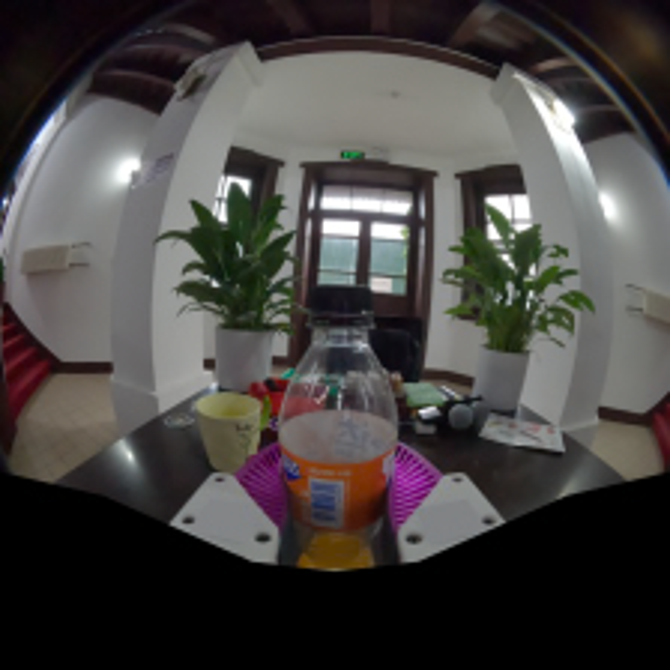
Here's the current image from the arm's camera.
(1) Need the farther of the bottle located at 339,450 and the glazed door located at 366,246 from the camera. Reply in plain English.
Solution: the glazed door
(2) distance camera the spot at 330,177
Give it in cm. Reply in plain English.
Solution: Estimated at 357 centimetres.
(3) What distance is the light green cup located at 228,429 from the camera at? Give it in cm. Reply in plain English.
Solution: 29 centimetres.
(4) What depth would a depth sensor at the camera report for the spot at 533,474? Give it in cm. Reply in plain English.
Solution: That's 28 centimetres.
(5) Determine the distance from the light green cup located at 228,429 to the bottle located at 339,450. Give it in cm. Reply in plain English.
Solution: Around 25 centimetres.
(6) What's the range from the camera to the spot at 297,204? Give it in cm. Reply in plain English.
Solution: That's 342 centimetres.
